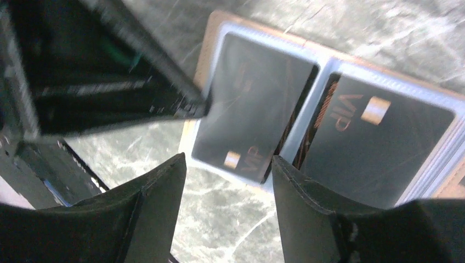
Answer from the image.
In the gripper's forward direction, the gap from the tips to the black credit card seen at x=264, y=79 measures 0.03 m.
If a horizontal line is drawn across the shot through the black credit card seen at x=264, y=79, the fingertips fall below it.
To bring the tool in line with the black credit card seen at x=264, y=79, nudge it right.
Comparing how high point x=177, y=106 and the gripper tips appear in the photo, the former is higher.
